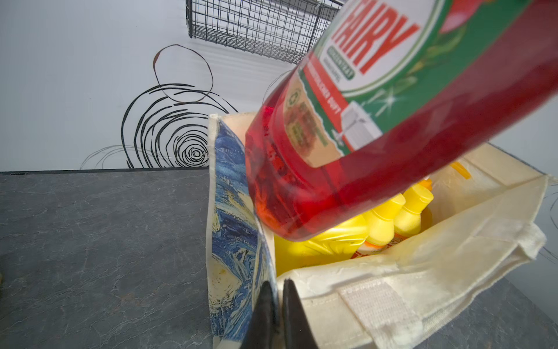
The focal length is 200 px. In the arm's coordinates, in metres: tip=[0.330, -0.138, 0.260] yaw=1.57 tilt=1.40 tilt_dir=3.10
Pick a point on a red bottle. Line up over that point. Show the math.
Red bottle: pixel (393, 145)
Spot straight below the gripper: below the picture
Gap right in the picture ≈ 0.017 m
Gap up in the picture ≈ 0.008 m
Picture right, in the arm's axes = (cos(yaw), sin(yaw)) = (cos(1.57), sin(1.57)) = (0.001, 1.000)
Picture up, in the arm's axes = (-sin(yaw), cos(yaw)) = (-1.000, 0.001)
Move = gap right × picture right + gap up × picture up = 0.017 × (0.001, 1.000) + 0.008 × (-1.000, 0.001) = (-0.008, 0.017) m
Goal = tip + move = (0.330, -0.138) + (-0.008, 0.017) = (0.322, -0.121) m
Length of the move = √((-0.008)² + 0.017²) = 0.019 m
Lined up already (within 0.02 m)? 0.019 < 0.02, so yes
